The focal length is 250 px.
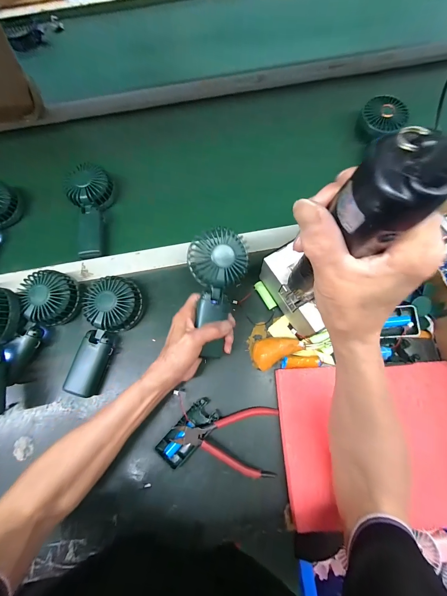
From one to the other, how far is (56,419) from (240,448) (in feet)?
0.913

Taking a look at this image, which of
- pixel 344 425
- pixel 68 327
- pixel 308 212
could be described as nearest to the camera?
pixel 308 212

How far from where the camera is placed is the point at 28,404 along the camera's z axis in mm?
385

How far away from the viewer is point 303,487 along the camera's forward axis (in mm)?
321

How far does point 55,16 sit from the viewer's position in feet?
2.024

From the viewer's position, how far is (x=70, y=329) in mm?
418

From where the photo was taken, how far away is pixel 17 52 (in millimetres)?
602

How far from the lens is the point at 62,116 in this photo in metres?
0.562

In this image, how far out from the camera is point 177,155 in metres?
0.698

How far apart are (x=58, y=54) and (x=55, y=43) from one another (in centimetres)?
2.2

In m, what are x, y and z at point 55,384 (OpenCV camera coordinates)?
(-0.266, 0.137, 0.392)

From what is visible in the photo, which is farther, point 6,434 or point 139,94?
point 139,94

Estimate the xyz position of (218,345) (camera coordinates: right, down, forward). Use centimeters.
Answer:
(-0.7, 6.7, 34.7)

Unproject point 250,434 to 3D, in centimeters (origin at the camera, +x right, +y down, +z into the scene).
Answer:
(4.1, 20.3, 36.8)

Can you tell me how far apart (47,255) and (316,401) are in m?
0.621

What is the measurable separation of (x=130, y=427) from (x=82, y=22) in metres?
0.982

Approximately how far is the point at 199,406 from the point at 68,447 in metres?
0.167

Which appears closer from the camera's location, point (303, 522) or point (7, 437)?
point (303, 522)

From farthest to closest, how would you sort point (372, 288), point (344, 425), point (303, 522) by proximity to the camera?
point (303, 522), point (344, 425), point (372, 288)

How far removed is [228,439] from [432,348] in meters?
0.339

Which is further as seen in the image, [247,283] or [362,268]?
[247,283]

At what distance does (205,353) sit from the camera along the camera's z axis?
0.336 metres

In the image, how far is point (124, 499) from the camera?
0.339 metres
